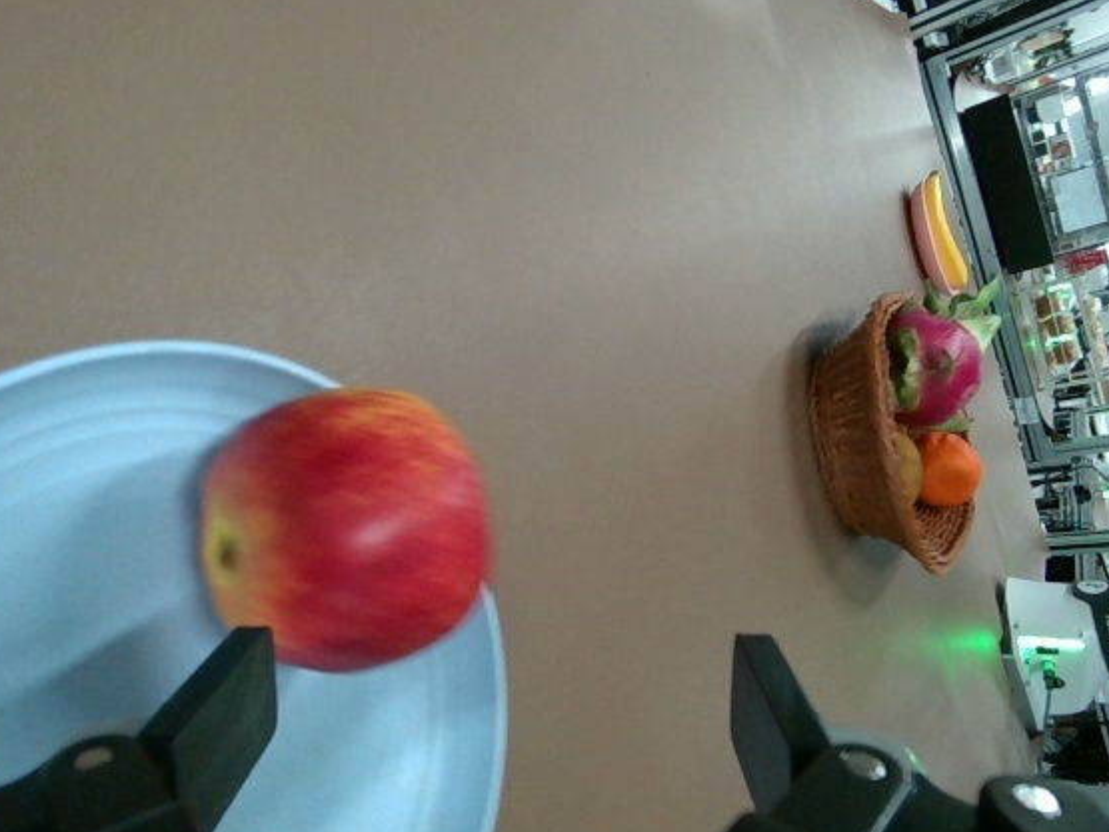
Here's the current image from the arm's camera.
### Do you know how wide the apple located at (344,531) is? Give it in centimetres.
I'd put it at 7.3 cm.

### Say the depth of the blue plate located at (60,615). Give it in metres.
About 0.183 m.

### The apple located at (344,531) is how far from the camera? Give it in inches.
Approximately 7.1 in.

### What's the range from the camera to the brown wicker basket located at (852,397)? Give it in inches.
Around 23.8 in.

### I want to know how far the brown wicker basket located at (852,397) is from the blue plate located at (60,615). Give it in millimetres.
Around 550 mm.

